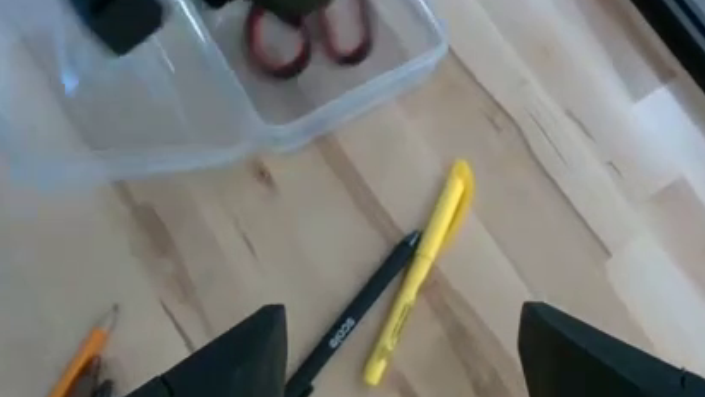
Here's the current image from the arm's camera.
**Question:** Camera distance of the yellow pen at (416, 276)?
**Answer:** 30.6 cm.

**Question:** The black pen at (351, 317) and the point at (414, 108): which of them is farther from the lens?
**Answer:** I think the point at (414, 108).

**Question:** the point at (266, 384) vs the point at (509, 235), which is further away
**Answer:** The point at (509, 235) is the more distant one.

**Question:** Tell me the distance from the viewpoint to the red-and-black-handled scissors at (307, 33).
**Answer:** Somewhere near 35.1 cm.

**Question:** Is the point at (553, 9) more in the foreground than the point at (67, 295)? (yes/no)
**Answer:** no

